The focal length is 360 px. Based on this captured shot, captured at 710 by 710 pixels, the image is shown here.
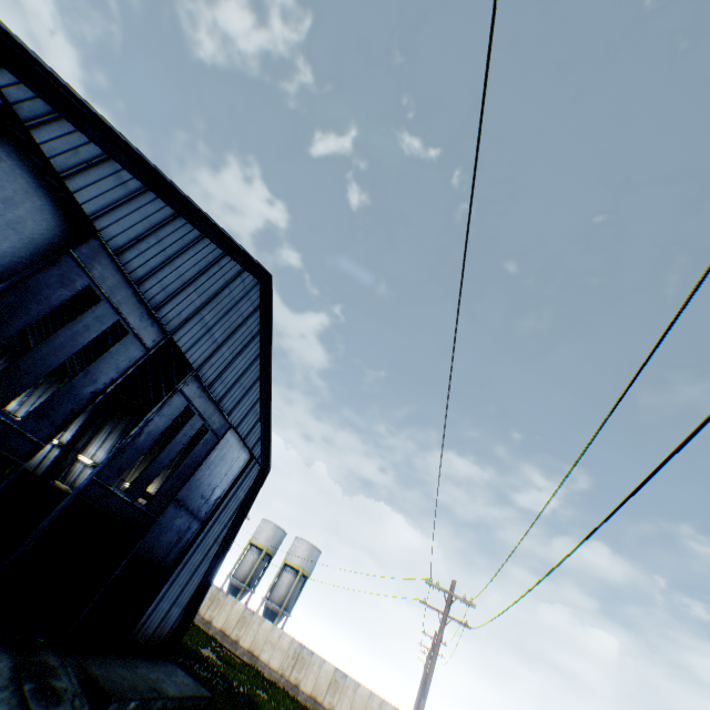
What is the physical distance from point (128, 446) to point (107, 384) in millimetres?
2951

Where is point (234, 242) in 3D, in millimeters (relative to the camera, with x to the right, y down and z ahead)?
(-5531, -5174, 16312)

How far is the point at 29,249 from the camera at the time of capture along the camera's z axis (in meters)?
10.5

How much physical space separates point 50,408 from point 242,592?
4388 cm

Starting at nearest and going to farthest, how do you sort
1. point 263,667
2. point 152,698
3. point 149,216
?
point 149,216
point 152,698
point 263,667

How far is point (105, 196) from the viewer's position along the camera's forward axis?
1148cm

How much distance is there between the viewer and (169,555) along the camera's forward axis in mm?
18047

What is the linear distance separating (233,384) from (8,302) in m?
10.3

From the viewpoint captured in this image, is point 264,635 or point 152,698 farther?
point 264,635

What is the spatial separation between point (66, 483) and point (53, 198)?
2553 centimetres

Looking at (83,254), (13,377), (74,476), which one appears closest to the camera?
(13,377)

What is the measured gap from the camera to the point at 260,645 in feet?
116

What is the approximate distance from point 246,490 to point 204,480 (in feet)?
14.7

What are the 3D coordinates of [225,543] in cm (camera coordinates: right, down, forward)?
(-807, 1174, 2217)

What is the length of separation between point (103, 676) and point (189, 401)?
10680mm

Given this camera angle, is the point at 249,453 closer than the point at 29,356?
No

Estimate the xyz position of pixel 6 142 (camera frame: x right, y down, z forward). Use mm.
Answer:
(-9321, -5676, 9484)

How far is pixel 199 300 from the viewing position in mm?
15789

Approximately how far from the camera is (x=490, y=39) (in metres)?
2.49

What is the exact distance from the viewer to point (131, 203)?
12234 mm

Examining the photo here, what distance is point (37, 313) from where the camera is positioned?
10.5 m

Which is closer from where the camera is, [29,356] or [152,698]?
[29,356]

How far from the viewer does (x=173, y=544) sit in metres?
18.1
